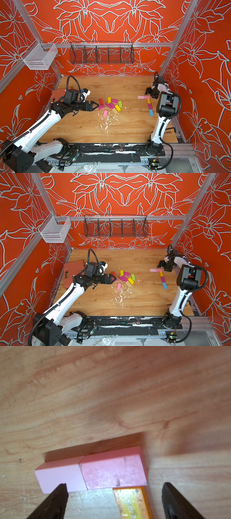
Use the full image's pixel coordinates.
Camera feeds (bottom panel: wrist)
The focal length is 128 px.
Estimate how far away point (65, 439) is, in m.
0.14
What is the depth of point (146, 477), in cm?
11.2
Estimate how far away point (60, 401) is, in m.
0.13
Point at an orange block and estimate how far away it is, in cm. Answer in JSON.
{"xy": [134, 509], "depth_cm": 12.0}
